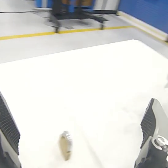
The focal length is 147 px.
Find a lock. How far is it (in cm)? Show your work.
Pixel: (66, 145)
Edges: (62, 132), (69, 159)
Apparent size = √((69 - 62)² + (159 - 132)²) = 28 px
Physical size ≈ 5.4 cm
Distance = focal length × physical size / apparent size = 147 × 5.4 / 28 = 28.4 cm
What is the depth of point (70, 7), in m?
2.788
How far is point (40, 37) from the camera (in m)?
2.043
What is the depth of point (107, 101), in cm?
42.7
